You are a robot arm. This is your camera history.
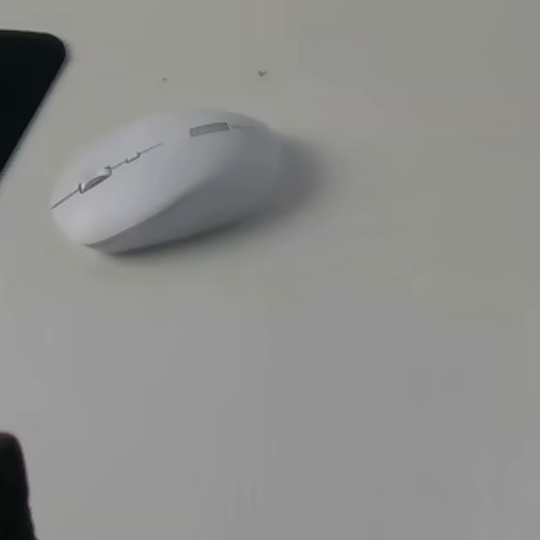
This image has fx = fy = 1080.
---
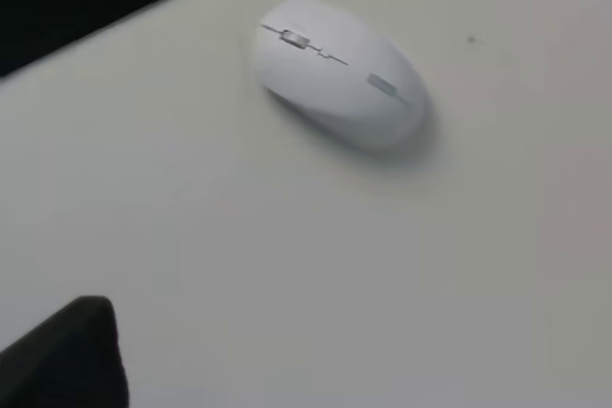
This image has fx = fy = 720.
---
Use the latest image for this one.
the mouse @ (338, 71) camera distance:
0.401 m
